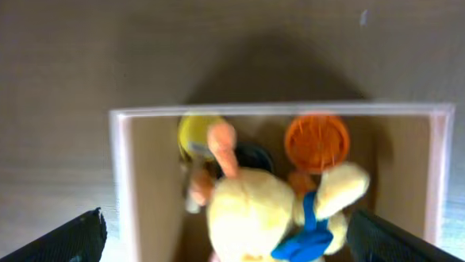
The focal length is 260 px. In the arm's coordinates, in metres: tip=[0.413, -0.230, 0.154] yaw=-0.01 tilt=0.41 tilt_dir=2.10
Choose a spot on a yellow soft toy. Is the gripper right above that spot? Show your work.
Yellow soft toy: at (251, 219)
Spot straight below the gripper: (261, 155)
Offset right in the image ≈ -0.001 m
Offset up in the image ≈ -0.031 m
Image right, in the arm's axes = (cos(yaw), sin(yaw)) = (cos(-0.01), sin(-0.01)) = (1.000, -0.010)
Image up, in the arm's axes = (-sin(yaw), cos(yaw)) = (0.010, 1.000)
Move = offset right × image right + offset up × image up = -0.001 × (1.000, -0.010) + (-0.031) × (0.010, 1.000) = (-0.001, -0.031) m
Target = tip + move = (0.413, -0.230) + (-0.001, -0.031) = (0.412, -0.261) m
Length of the move = √((-0.001)² + (-0.031)²) = 0.031 m
Lined up (within 0.02 m)? 0.031 ≥ 0.02, so no
